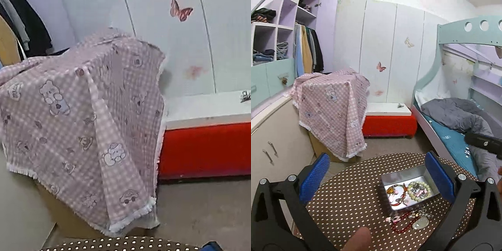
Prompt: How far away from the viewer does the surface at (235, 240) sit?
A. 1.05m
B. 1.70m
Response: A.

Prompt: I'd like to know which is nearer the camera: the surface at (36, 142) or the surface at (145, 62).
A. the surface at (36, 142)
B. the surface at (145, 62)
Response: A.

Prompt: How far does the surface at (110, 90) lie from the point of view of this shot?
A. 0.95m
B. 0.23m
C. 0.47m
Response: A.

Prompt: I want to know how far the surface at (215, 169) is from the camera.
A. 1.35m
B. 0.92m
C. 1.98m
D. 0.62m
Response: A.

Prompt: Distance between the surface at (145, 62) and the surface at (132, 43) please
A. 0.05m
B. 0.11m
Response: B.

Prompt: How far from the camera would you say the surface at (162, 114) is?
A. 5.88m
B. 2.80m
C. 0.63m
D. 1.33m
Response: D.

Prompt: distance the surface at (36, 142) and the surface at (110, 90)
A. 0.35m
B. 0.18m
Response: A.

